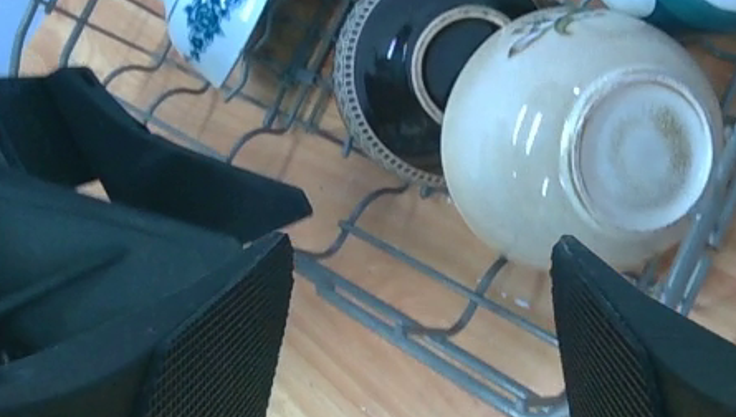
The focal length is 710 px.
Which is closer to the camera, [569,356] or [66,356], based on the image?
[66,356]

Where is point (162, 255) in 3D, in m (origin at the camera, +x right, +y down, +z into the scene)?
(-0.058, 0.013, 0.215)

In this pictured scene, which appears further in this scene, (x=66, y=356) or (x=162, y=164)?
(x=162, y=164)

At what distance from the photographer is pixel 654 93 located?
24.5 centimetres

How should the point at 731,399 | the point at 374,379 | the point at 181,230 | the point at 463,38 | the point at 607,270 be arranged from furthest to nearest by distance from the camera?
the point at 374,379 → the point at 463,38 → the point at 181,230 → the point at 607,270 → the point at 731,399

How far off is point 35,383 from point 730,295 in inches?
11.60

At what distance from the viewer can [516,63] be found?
0.859 ft

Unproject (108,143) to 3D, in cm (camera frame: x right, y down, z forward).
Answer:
(-10.7, -2.8, 30.9)

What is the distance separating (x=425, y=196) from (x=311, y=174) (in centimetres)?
8.5

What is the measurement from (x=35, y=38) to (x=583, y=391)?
649 millimetres

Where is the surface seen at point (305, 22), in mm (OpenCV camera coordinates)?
(-41, -124, 475)

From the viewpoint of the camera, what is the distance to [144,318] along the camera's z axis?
104 mm

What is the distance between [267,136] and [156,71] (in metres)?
0.134

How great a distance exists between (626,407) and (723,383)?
2.3 cm

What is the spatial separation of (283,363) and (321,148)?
12.9 cm

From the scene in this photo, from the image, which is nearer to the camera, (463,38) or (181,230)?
(181,230)

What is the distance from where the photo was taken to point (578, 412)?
0.410 feet

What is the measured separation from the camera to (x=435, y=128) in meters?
0.301

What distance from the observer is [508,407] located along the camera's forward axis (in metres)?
0.250

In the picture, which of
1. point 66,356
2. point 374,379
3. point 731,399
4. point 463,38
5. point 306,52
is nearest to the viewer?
point 731,399

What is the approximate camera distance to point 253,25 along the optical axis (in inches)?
15.32

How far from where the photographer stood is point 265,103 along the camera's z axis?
47.9 centimetres

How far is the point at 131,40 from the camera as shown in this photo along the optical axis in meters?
0.575
